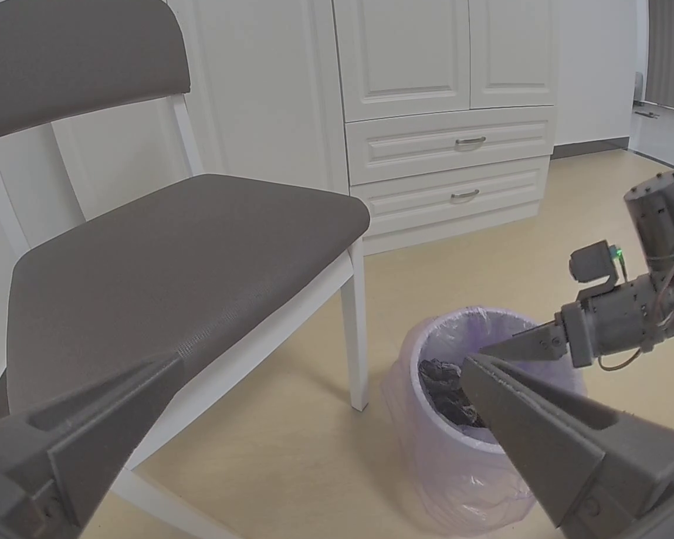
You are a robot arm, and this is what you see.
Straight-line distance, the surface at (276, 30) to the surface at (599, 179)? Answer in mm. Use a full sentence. The real-world distance between the surface at (276, 30) and the surface at (599, 179) is approximately 1813 mm.
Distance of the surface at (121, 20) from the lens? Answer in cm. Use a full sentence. Relative to the camera, the surface at (121, 20) sits at a depth of 30.3 cm.
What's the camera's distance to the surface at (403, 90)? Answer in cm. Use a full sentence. The surface at (403, 90) has a depth from the camera of 72.1 cm.
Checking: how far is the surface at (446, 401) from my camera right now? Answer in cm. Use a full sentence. Measured from the camera, the surface at (446, 401) is 41.4 cm away.
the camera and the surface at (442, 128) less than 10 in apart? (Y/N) N
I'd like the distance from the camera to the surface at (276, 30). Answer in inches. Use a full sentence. In this image, the depth of the surface at (276, 30) is roughly 22.3 in.
